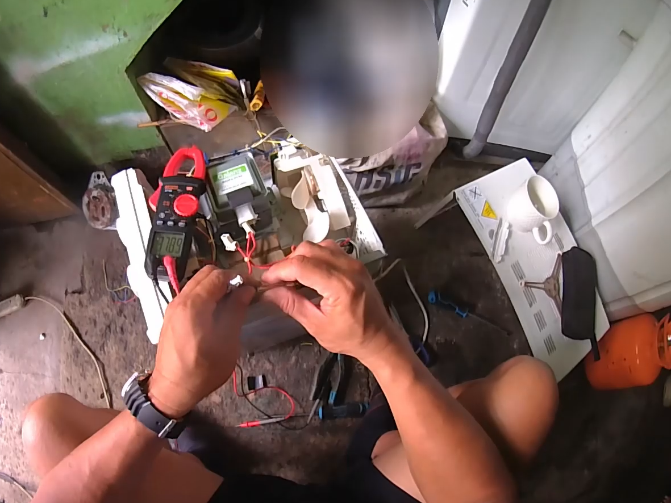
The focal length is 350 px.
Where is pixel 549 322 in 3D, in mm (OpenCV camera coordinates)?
(459, 130, 621)

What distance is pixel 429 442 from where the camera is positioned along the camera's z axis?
1.007ft

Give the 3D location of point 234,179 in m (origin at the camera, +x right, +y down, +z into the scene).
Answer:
(-0.122, -0.090, 0.414)

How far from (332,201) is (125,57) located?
0.480 metres

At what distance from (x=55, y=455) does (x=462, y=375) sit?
0.851 m

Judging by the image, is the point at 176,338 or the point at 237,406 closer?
the point at 176,338

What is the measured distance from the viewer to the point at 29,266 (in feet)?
2.481

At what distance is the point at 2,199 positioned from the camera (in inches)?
25.48

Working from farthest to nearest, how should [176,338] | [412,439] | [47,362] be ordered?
[47,362] > [412,439] > [176,338]

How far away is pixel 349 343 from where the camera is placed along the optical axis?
1.051ft

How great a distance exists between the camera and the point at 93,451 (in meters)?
0.227

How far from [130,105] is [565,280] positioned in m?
1.007

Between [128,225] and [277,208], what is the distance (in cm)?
22.4

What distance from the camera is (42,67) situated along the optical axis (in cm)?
43.4

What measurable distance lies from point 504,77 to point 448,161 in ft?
1.325

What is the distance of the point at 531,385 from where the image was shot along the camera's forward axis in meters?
0.360

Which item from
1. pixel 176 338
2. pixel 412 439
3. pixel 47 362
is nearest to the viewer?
pixel 176 338

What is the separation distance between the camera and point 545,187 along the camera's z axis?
61.9 cm

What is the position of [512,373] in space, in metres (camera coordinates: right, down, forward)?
(0.237, 0.145, 0.388)

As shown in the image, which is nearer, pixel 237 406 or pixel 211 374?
pixel 211 374

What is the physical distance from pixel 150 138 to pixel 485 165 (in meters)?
0.956

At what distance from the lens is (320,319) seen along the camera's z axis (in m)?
0.320
